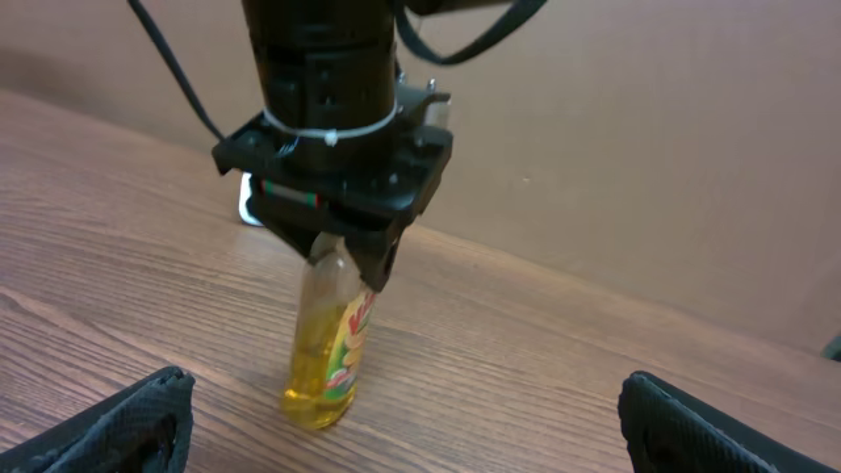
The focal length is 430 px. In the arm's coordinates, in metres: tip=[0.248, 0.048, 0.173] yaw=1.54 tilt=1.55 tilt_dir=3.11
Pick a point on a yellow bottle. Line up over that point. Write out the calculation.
Yellow bottle: pixel (337, 297)
Going straight down, the gripper lands: below the image
Gap right in the image ≈ -0.029 m
Gap up in the image ≈ 0.132 m
Image right, in the arm's axes = (cos(yaw), sin(yaw)) = (cos(1.54), sin(1.54)) = (0.031, 1.000)
Image up, in the arm's axes = (-sin(yaw), cos(yaw)) = (-1.000, 0.031)
Move = gap right × image right + gap up × image up = -0.029 × (0.031, 1.000) + 0.132 × (-1.000, 0.031) = (-0.133, -0.025) m
Goal = tip + move = (0.248, 0.048) + (-0.133, -0.025) = (0.115, 0.023) m
Distance to move = √((-0.133)² + (-0.025)²) = 0.135 m
Lined up before moving (within 0.02 m)? 0.135 ≥ 0.02, so no
